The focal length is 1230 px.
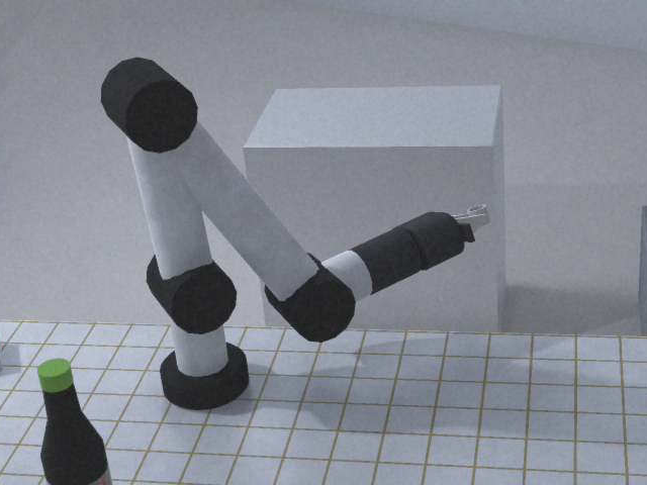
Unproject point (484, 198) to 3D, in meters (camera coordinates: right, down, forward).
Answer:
(0.325, -0.089, 2.488)

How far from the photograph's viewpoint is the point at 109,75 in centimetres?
130.7

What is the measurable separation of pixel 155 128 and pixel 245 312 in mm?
1686

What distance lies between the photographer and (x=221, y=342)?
4.709 feet

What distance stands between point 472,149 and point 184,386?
1.168 m

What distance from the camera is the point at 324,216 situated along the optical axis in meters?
2.574

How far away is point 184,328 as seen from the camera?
138.1cm

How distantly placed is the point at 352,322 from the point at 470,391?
1268 millimetres

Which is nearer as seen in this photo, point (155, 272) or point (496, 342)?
point (155, 272)

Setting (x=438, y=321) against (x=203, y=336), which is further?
(x=438, y=321)

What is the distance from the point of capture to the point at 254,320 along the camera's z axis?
2.894 metres

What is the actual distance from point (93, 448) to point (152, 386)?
34.4 cm

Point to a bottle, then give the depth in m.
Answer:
(69,432), 1.131 m

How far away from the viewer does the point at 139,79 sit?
1262 millimetres

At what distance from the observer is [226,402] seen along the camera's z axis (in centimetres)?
143.8

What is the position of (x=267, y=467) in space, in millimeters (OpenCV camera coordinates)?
(-61, 243, 1333)

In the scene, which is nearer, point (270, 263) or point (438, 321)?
point (270, 263)

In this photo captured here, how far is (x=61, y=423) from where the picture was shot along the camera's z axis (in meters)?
1.128
